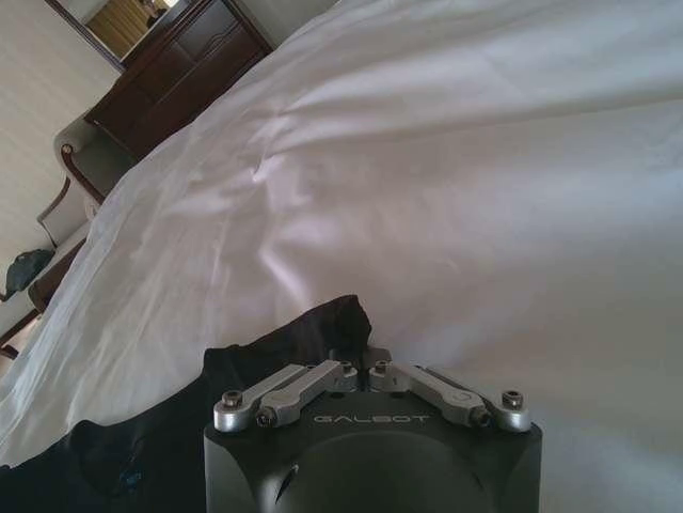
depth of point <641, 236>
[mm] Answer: 177
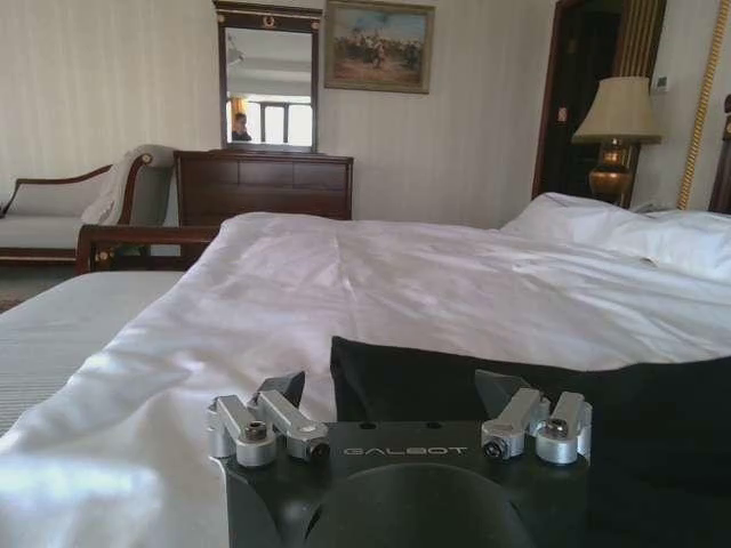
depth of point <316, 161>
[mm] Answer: 3008
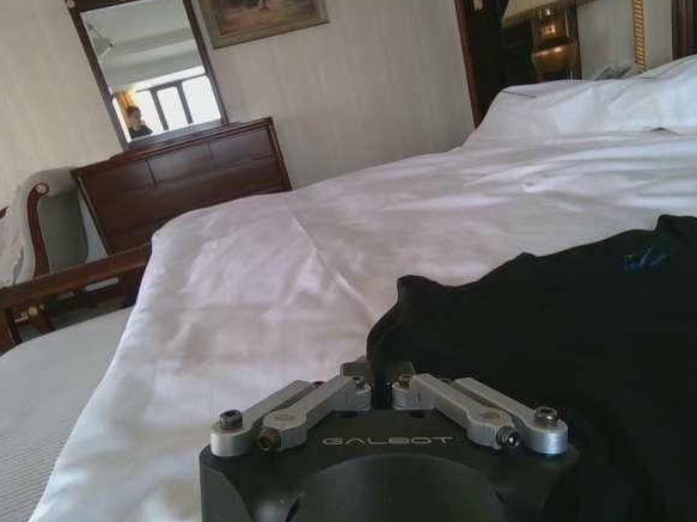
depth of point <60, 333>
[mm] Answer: 1254
